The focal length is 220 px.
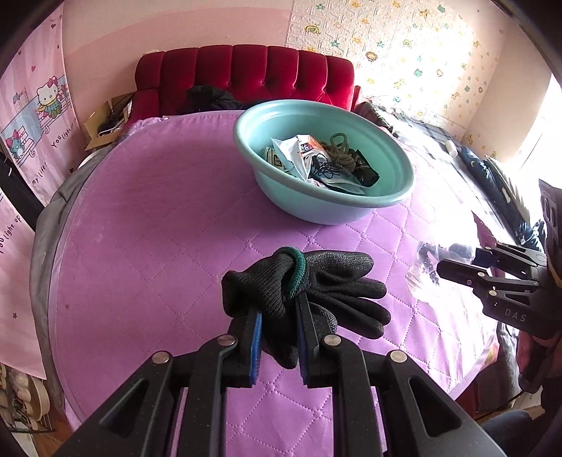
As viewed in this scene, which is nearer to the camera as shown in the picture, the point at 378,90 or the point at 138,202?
the point at 138,202

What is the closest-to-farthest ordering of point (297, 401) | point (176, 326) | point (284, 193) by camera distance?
point (297, 401), point (176, 326), point (284, 193)

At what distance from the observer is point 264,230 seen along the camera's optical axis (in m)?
0.285

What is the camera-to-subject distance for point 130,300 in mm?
205

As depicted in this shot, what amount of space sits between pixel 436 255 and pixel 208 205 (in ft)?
0.937

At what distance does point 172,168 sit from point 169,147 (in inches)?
2.78

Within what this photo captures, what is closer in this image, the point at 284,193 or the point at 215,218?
the point at 284,193

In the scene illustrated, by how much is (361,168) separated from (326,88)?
99.8 cm

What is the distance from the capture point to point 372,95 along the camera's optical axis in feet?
3.755

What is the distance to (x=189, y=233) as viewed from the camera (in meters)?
0.264

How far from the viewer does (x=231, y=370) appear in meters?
0.065

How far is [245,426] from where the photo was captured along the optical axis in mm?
158

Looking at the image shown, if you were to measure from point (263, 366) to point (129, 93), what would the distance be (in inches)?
59.22

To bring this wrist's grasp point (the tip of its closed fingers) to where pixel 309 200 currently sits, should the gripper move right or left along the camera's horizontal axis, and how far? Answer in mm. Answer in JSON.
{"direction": "right", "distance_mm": 36}

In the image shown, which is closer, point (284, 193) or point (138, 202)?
point (284, 193)

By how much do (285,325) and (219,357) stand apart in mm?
45

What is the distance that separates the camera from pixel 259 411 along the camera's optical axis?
0.169 m

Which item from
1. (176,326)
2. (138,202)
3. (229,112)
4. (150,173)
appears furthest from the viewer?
(229,112)

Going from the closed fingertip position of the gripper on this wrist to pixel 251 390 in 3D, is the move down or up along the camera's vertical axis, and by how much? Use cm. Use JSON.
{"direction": "down", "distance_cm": 11.4}

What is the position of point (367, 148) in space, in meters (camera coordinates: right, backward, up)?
(0.166, -0.344, 0.173)

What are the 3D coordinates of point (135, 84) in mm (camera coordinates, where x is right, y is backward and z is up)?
(-852, -815, 953)

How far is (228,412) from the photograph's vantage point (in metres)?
0.163

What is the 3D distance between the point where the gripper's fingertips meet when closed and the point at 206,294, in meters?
0.128

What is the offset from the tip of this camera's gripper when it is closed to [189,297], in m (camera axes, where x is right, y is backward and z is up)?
(-0.098, -0.092, -0.026)

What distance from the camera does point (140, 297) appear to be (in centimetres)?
21.0

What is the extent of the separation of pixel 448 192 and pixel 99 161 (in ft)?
2.596

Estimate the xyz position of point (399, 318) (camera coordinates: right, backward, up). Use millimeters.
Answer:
(161, -239, -99)
